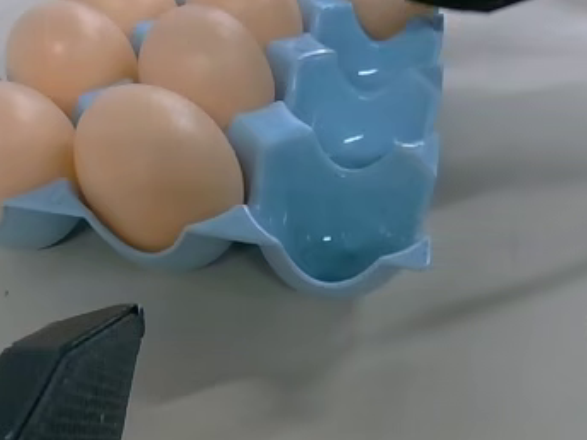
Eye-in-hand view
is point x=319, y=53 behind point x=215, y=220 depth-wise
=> Yes.
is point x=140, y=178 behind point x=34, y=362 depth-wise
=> Yes.
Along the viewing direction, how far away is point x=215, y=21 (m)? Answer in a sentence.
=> The distance from the camera to point x=215, y=21 comes out to 0.201 m.
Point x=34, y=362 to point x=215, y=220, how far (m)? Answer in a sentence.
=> The distance of point x=34, y=362 from point x=215, y=220 is about 0.086 m.
